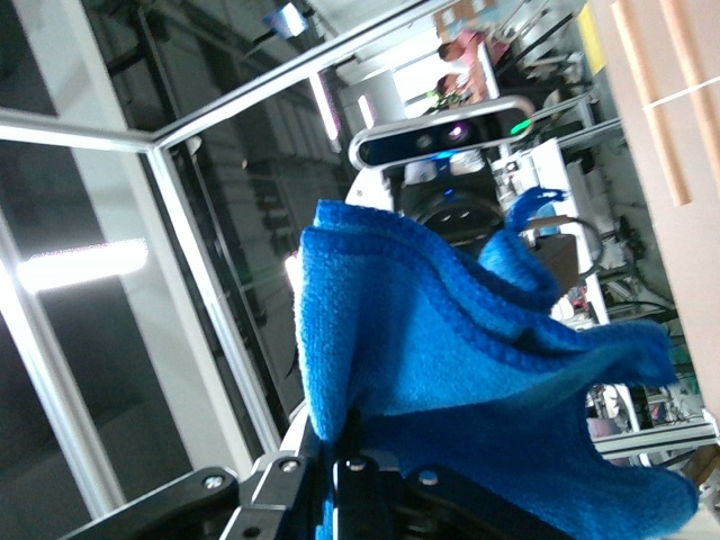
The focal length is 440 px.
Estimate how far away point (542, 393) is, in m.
0.15
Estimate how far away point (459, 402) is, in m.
0.14
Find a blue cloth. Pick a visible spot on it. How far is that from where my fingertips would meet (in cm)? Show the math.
Where the fingertips would meet: pixel (334, 430), depth ≈ 16.4 cm
Blue cloth: pixel (435, 342), depth ≈ 13.9 cm
Ahead = object depth − fingertip depth = 13.9 − 16.4 = -2.5 cm
Right of the fingertips ≈ 3.4 cm
Down from the fingertips ≈ -3.7 cm
Straight-line distance = √(ahead² + right² + down²) = √((-2.5)² + 3.4² + (-3.7)²) = 5.6 cm
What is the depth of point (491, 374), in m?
0.14
